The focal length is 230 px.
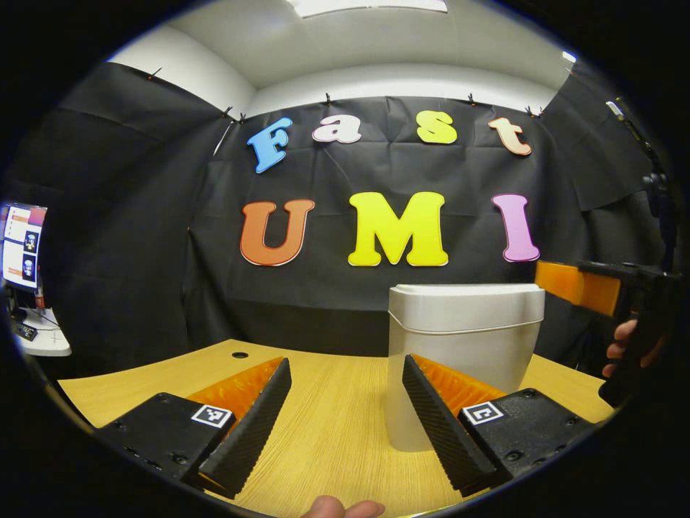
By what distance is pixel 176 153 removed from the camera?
2.148ft

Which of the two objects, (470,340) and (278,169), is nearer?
(470,340)

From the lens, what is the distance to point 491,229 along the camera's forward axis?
0.670 m

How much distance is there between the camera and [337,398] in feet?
1.277

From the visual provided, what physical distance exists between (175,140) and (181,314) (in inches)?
31.91

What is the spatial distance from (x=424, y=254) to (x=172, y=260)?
36.14 inches

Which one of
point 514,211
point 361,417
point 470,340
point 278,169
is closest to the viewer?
point 470,340

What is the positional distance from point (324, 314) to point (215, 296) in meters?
0.437

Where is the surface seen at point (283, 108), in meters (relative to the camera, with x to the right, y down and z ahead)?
(-0.326, -0.894, 0.933)

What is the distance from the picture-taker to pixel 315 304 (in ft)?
2.308

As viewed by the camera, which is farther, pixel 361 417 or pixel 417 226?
pixel 417 226

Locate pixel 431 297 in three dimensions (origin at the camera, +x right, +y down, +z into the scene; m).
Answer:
(0.081, 0.041, 0.201)

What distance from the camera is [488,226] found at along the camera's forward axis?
674 millimetres

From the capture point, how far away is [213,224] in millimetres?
794

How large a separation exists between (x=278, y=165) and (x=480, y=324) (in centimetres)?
94.9

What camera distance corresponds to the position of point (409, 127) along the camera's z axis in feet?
2.672

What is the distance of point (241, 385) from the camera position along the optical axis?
9.6 cm

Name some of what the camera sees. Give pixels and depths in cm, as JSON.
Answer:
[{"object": "desk", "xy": [323, 424], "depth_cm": 29.0}, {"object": "bin", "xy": [465, 345], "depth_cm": 19.2}]
